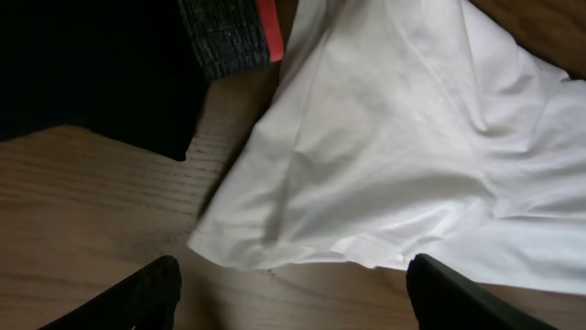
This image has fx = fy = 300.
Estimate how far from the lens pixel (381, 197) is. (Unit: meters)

0.252 m.

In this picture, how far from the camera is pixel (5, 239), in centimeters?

21.8 cm.

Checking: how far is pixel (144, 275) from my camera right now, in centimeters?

7.6 cm.

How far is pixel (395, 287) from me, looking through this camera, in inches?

11.4 in.

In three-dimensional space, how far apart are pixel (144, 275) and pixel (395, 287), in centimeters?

26.8 cm.

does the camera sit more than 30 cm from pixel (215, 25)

No.

